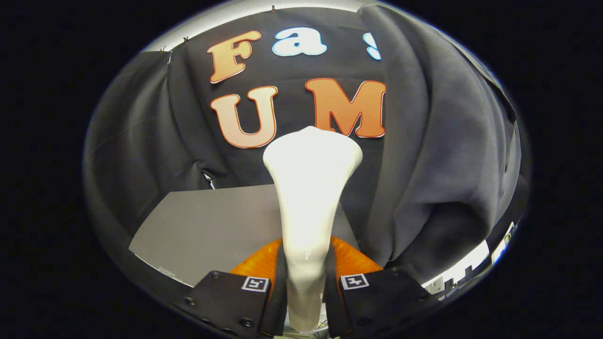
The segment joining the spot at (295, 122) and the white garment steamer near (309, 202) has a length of 614 mm.
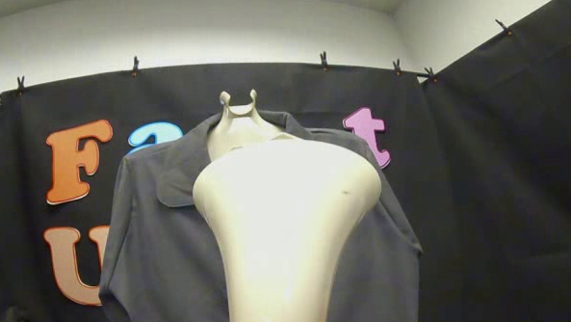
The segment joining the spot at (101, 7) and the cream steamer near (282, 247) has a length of 2867 mm.
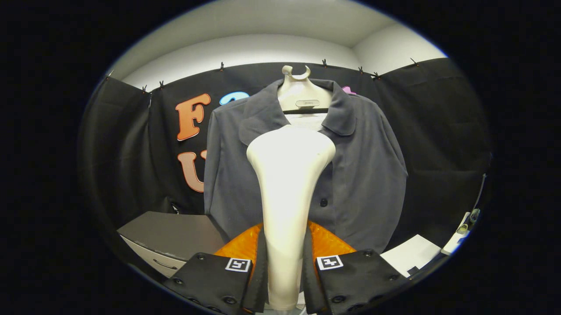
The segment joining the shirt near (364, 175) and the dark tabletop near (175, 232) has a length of 637 mm.
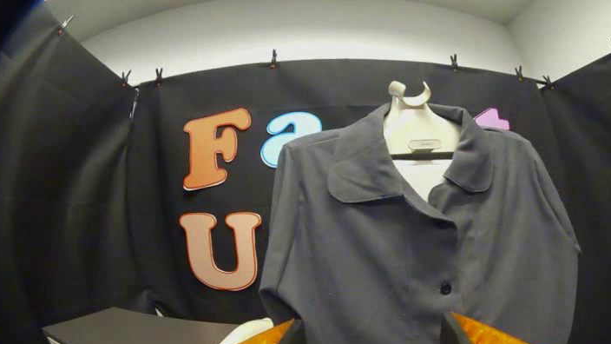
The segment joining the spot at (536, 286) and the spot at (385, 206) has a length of 258 mm.
